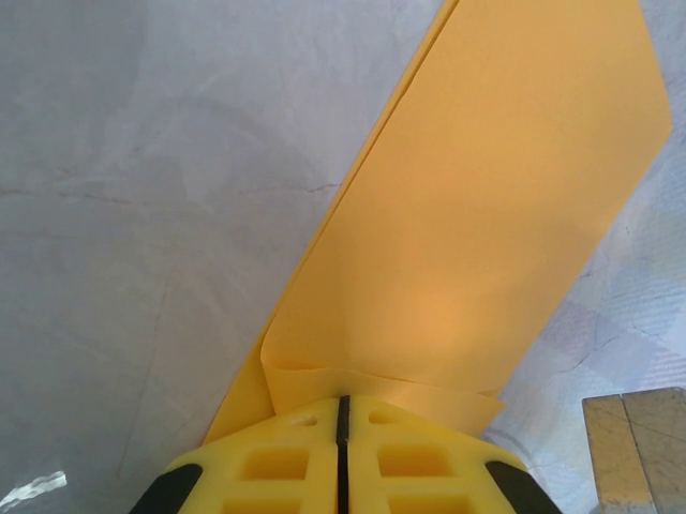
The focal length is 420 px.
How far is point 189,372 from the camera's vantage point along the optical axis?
0.066m

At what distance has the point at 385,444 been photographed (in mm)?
69

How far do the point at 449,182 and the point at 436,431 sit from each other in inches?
1.84

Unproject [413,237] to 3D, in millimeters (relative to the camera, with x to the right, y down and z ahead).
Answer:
(15, -4, 85)

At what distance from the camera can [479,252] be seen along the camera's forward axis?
0.101 metres

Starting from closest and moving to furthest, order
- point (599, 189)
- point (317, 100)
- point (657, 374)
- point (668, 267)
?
point (317, 100) → point (599, 189) → point (668, 267) → point (657, 374)

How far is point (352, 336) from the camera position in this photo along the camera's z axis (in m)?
0.087

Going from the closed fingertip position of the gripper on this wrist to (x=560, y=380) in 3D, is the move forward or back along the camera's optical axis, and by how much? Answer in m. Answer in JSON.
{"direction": "forward", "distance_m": 0.078}

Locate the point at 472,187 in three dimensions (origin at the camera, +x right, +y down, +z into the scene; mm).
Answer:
(29, -15, 89)

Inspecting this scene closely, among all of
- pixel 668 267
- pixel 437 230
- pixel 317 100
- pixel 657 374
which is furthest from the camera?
pixel 657 374

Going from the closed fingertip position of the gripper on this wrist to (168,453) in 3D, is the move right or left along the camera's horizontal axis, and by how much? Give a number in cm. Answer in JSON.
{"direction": "left", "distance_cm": 2.9}

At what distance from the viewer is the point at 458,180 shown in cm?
8.5

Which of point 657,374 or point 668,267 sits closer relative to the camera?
point 668,267

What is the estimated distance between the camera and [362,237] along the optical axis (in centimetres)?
7.7

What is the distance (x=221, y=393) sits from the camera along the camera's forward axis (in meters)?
0.072

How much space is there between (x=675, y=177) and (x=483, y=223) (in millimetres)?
109

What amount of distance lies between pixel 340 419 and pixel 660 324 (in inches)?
9.41

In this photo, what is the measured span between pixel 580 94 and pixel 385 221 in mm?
61

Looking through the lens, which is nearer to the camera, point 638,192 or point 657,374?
point 638,192

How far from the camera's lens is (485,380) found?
13.2 centimetres

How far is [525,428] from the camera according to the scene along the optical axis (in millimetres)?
172

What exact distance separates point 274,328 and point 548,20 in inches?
3.07

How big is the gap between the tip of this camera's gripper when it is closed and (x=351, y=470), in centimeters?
3.2

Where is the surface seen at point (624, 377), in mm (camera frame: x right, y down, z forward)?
(161, 67, 233)

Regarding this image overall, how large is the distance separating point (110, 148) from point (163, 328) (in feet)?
0.086

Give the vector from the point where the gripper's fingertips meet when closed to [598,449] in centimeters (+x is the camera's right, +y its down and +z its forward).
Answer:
(5.9, 0.9, 0.3)

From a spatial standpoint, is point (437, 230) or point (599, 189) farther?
point (599, 189)
